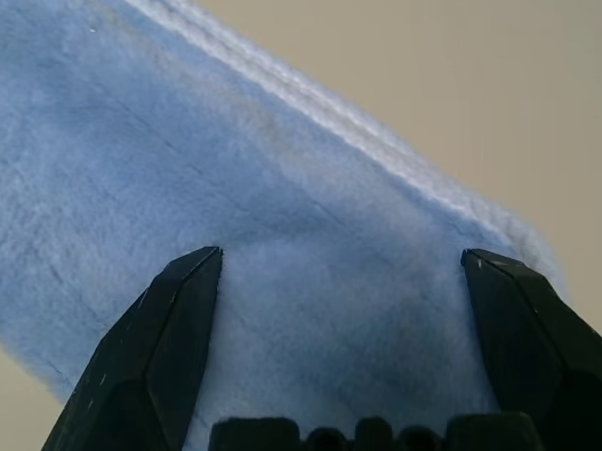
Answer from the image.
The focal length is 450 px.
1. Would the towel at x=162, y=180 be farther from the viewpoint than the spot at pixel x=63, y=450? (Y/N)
Y
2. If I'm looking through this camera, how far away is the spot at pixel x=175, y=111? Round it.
Depth: 13 cm.
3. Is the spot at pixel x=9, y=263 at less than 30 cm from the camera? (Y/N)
Y
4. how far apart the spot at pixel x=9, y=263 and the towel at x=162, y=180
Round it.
They're about 5 cm apart.
